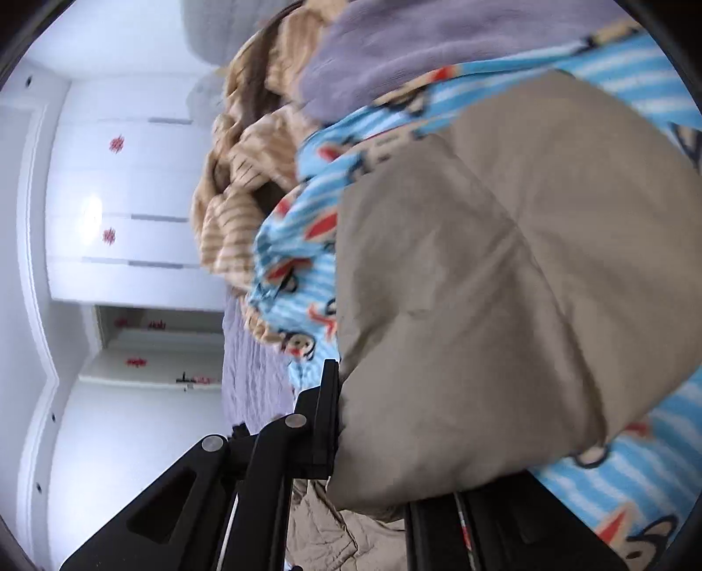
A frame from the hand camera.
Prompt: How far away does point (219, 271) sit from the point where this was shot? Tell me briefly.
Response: It's 15.9 inches away.

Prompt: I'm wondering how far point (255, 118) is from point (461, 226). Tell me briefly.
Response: I'd say 17.9 inches.

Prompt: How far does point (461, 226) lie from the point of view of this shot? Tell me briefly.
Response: It's roughly 4.0 inches from the lens.

